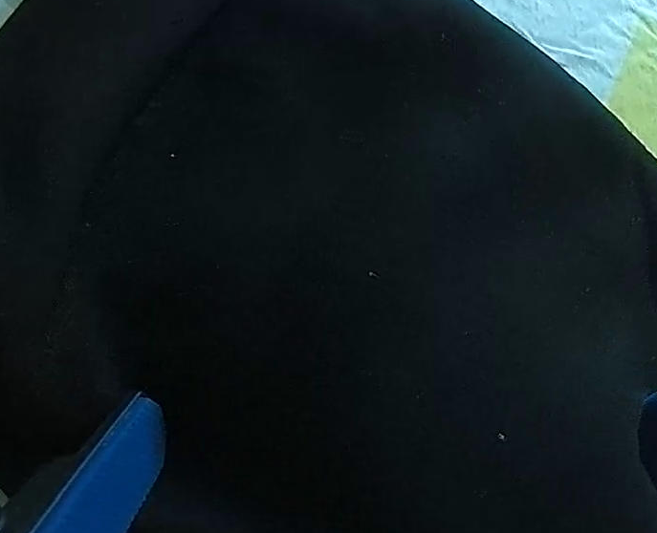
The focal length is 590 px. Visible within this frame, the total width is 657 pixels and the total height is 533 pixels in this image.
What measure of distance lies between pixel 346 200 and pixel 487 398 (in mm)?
59

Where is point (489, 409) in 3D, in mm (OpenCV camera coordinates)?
(38, 35, 137)

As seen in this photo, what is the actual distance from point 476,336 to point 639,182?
100 mm

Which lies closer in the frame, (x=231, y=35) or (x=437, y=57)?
(x=231, y=35)

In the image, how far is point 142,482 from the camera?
0.10 m

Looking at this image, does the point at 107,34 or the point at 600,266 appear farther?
the point at 600,266

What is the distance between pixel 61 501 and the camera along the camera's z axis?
7.4 cm

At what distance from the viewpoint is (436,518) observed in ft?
0.41

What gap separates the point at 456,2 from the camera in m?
0.16

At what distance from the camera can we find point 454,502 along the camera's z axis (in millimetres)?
128

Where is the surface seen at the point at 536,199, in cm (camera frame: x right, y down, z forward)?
(5.9, -1.9, 16.1)

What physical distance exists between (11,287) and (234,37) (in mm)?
74

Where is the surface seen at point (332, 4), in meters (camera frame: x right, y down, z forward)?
(0.000, -0.067, 0.140)

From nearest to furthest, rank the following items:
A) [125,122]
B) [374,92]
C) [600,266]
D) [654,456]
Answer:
[654,456], [125,122], [374,92], [600,266]

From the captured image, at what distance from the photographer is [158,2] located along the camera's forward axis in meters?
0.12

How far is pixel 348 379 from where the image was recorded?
0.12 meters

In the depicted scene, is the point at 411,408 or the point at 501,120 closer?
the point at 411,408

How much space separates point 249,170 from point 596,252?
112 mm

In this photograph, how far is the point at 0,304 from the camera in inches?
3.75

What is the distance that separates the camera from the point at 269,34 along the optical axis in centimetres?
13.1

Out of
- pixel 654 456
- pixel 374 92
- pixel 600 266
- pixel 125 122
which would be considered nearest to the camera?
pixel 654 456

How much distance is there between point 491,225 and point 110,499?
113 millimetres

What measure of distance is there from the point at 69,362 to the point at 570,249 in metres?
0.14
